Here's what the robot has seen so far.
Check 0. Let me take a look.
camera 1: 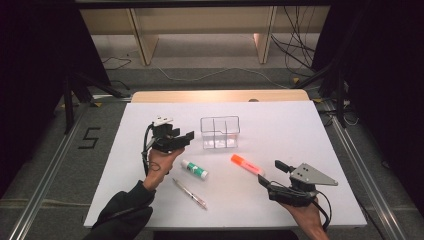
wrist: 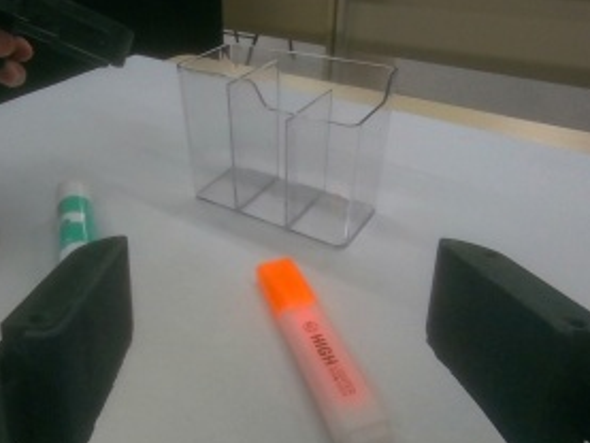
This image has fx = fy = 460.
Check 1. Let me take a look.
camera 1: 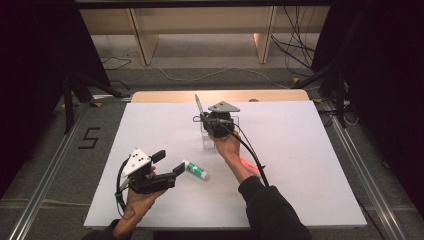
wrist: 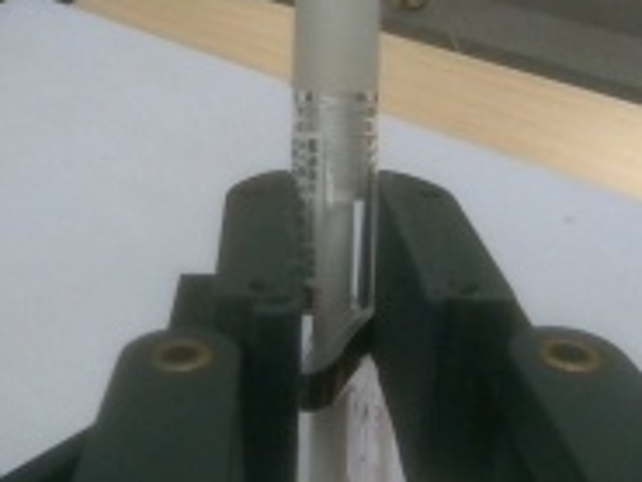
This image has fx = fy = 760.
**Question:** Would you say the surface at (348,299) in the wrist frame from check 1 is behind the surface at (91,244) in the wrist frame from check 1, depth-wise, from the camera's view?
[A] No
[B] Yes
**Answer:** [A] No

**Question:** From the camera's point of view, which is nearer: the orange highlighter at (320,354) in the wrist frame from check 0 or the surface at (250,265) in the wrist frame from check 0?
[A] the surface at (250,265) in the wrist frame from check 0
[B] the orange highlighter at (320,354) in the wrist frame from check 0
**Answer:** [B] the orange highlighter at (320,354) in the wrist frame from check 0

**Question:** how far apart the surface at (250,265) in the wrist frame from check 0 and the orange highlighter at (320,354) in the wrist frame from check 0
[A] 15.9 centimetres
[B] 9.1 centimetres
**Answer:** [B] 9.1 centimetres

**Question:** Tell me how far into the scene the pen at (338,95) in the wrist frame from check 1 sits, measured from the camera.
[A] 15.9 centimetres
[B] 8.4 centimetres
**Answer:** [B] 8.4 centimetres

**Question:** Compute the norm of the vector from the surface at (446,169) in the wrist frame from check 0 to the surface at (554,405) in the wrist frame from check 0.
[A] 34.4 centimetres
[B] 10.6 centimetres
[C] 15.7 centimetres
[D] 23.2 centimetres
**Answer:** [A] 34.4 centimetres

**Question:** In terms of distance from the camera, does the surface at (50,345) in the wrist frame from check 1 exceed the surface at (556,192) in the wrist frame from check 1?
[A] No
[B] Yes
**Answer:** [A] No

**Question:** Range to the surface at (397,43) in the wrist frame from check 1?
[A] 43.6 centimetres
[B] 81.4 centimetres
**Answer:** [A] 43.6 centimetres

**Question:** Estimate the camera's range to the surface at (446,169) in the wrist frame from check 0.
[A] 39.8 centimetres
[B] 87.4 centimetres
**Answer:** [A] 39.8 centimetres

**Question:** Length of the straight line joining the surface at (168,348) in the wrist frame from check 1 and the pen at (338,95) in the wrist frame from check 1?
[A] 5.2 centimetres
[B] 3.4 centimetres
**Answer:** [B] 3.4 centimetres

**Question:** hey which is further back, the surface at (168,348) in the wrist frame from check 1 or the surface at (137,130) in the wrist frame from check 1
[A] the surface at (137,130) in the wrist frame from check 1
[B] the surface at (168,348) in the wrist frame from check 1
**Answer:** [A] the surface at (137,130) in the wrist frame from check 1

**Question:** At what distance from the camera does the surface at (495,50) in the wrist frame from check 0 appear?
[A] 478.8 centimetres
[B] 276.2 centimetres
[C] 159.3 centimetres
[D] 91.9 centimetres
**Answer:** [C] 159.3 centimetres

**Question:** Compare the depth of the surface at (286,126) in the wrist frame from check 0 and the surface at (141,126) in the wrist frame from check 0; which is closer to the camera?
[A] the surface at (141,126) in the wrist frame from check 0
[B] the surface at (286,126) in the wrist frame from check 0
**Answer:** [B] the surface at (286,126) in the wrist frame from check 0

